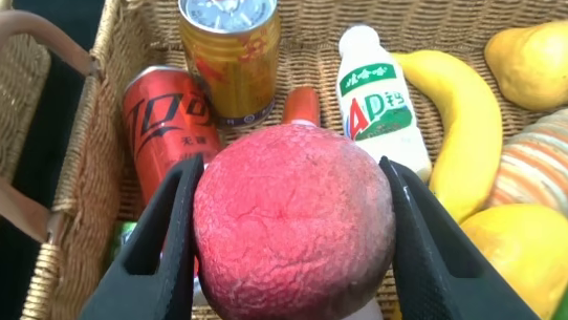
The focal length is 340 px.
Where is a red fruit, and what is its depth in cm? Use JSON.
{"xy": [291, 239], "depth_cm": 9.0}
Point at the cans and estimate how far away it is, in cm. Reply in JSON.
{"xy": [182, 118], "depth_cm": 21.0}
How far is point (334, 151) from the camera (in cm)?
10.5
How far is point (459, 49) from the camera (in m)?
0.332
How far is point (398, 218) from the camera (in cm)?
11.1
